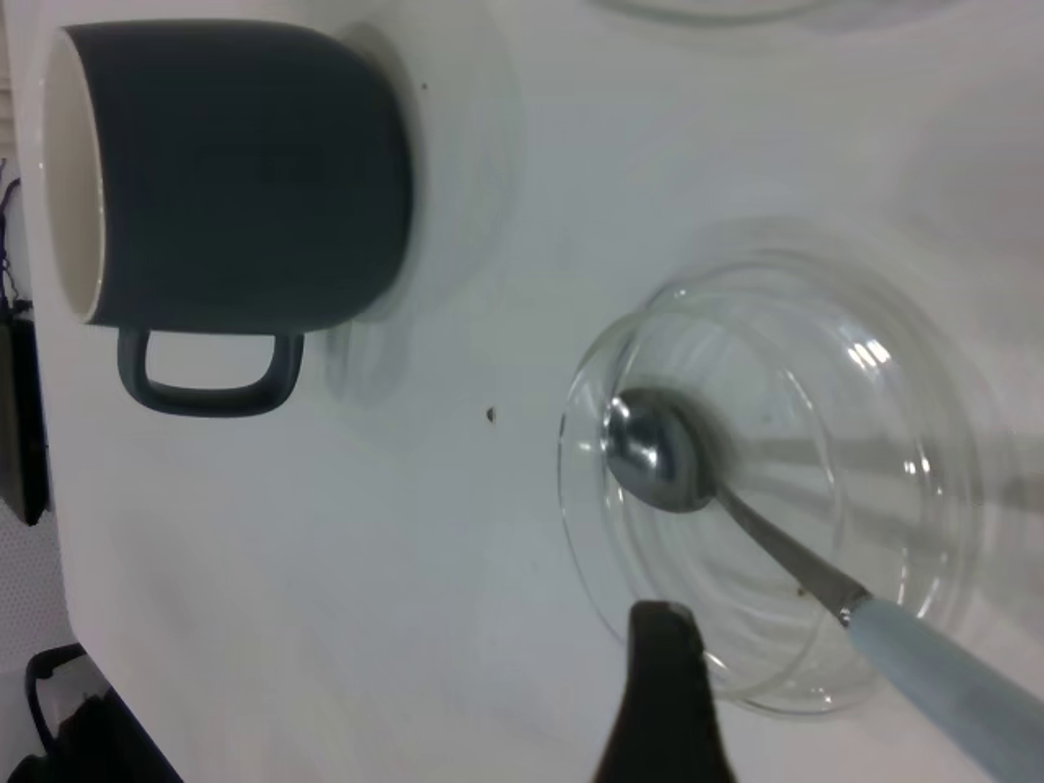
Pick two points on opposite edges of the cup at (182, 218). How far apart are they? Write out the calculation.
Physical size ≈ 11.0 cm
Edges: (51, 222), (410, 213)
Apparent size = sqrt((410 - 51)^2 + (222 - 213)^2) = 359 px
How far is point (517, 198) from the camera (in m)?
0.255
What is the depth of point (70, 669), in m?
2.628
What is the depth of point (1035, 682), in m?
0.158
